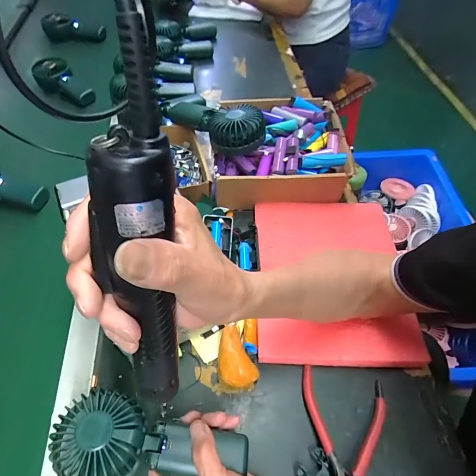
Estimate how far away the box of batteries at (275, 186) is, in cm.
52.8
